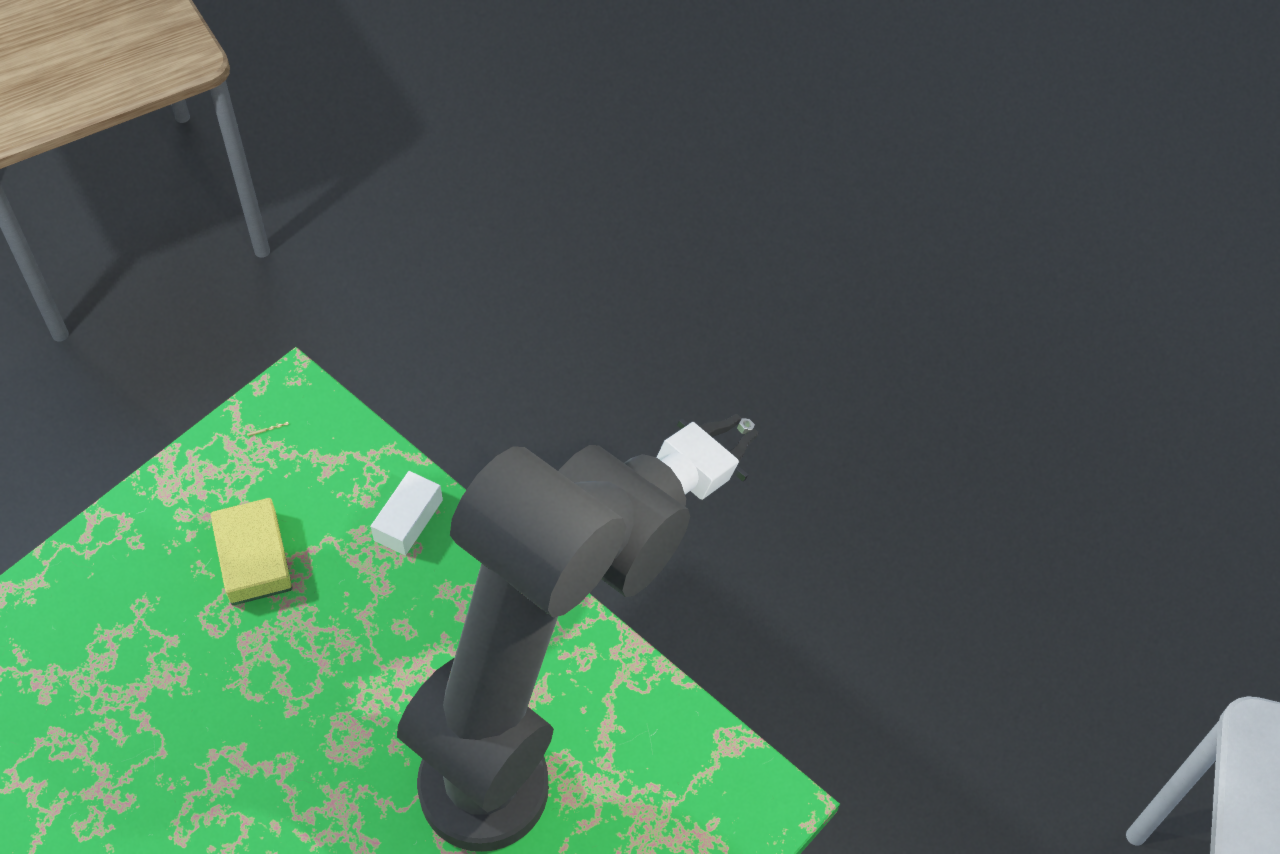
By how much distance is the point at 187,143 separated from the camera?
3.072 meters

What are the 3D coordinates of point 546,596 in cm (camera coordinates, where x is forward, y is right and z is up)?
(138.7, -8.0, -14.6)

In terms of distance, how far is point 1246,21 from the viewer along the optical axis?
3.330 m

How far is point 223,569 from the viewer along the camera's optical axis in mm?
1848

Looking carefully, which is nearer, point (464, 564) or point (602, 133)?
point (464, 564)

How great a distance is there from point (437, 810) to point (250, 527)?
41.4 centimetres

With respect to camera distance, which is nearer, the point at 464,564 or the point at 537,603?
the point at 537,603

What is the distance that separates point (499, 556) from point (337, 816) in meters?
0.493

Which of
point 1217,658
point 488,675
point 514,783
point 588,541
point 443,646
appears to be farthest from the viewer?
point 1217,658

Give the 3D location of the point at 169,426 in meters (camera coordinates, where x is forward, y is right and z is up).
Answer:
(2.725, -0.794, 0.001)

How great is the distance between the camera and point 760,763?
1.776 meters

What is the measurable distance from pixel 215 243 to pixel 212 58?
46.8cm

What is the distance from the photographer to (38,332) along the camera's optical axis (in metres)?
2.824

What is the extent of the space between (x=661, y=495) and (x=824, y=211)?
154.5 centimetres

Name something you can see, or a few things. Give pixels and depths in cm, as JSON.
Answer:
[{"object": "sponge", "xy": [251, 551], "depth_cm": 186.2}]

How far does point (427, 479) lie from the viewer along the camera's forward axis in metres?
1.920

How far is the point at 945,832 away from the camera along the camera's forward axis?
237.6 centimetres

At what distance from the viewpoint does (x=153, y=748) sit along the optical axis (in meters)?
1.767
